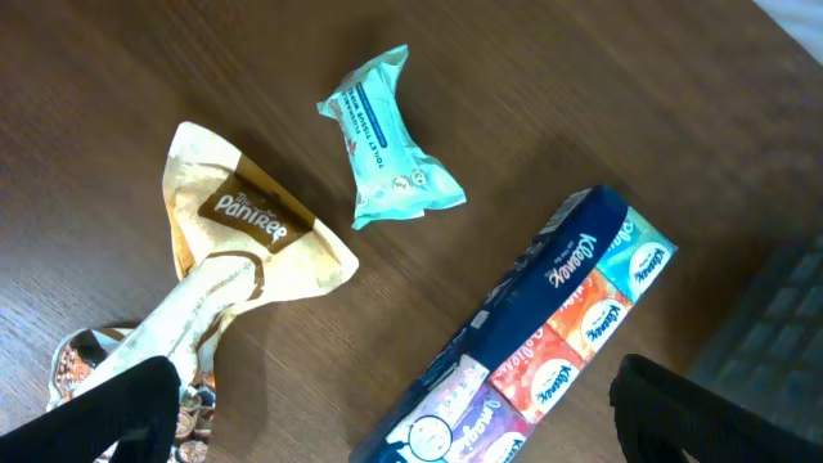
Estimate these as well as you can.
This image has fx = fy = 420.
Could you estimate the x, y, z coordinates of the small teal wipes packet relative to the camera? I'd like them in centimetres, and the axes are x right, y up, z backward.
(-0.6, 3.5, -28.2)
